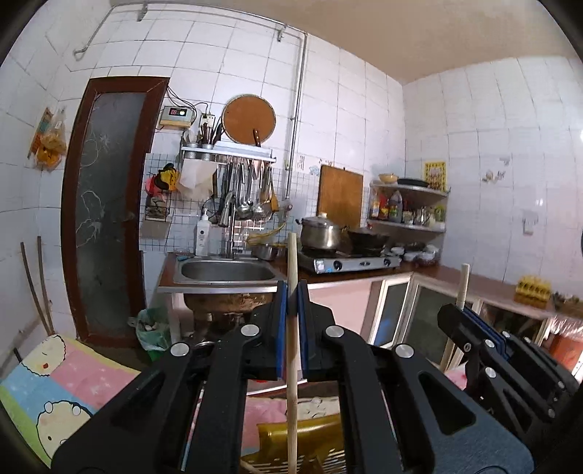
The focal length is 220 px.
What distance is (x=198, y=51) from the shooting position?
1097 millimetres

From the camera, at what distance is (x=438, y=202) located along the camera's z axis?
1.72 m

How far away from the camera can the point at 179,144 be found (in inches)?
46.63

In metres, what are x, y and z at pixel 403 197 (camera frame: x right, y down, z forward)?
(0.994, -0.309, 1.817)

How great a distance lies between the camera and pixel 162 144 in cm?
113.8

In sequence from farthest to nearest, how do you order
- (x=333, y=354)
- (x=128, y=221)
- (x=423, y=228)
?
(x=423, y=228) → (x=128, y=221) → (x=333, y=354)

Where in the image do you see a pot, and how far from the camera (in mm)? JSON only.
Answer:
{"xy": [321, 233], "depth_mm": 1244}

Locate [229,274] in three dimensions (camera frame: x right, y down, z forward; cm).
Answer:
(-29.3, 20.0, 103.2)

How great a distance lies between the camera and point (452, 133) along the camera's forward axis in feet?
5.09

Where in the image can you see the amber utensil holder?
(302, 438)

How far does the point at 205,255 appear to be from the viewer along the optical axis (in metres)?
1.28

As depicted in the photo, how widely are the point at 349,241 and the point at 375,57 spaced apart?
1.87m

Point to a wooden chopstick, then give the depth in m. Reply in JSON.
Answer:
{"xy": [292, 365], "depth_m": 0.103}

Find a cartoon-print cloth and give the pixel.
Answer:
(55, 394)

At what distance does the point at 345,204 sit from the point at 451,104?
1.52 metres

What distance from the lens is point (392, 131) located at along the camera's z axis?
1979mm

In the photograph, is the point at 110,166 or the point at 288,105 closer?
the point at 110,166

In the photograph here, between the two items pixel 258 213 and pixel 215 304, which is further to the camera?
pixel 258 213

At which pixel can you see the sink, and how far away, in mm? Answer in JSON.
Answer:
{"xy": [226, 272], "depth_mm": 1054}

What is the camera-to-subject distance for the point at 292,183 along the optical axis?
1545mm

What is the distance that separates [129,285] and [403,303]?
1874 mm

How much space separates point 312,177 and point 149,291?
4.529 feet
